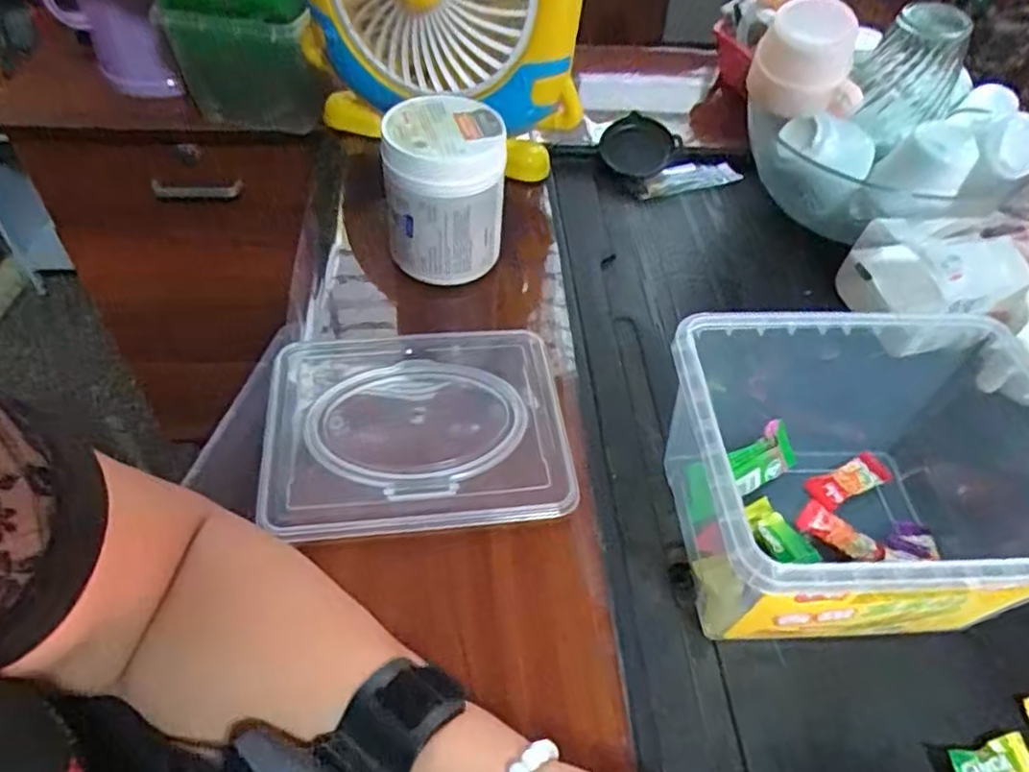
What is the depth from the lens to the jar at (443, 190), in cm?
50.7
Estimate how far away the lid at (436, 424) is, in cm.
44.8
